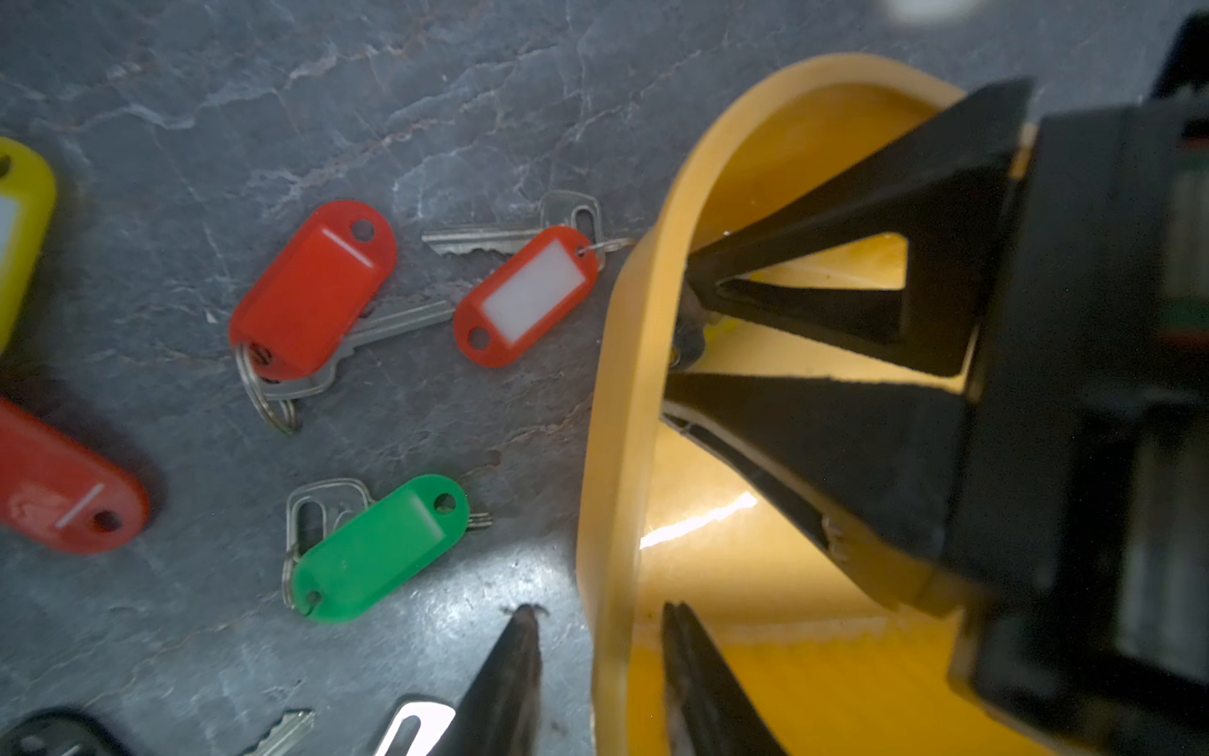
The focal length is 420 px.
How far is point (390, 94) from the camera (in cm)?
11.4
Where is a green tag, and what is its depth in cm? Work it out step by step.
Location: (409, 528)
Opposite edges: (355, 516), (403, 581)
Size in pixels = sqrt((403 - 355)**2 + (581 - 516)**2) = 81 px
True size ~ 2.2 cm
Distance = focal length * true size / size in pixels = 420 * 2.2 / 81 = 11.4 cm
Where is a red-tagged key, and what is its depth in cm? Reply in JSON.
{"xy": [296, 316], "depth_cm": 10.8}
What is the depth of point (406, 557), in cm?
11.9
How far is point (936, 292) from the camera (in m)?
0.09
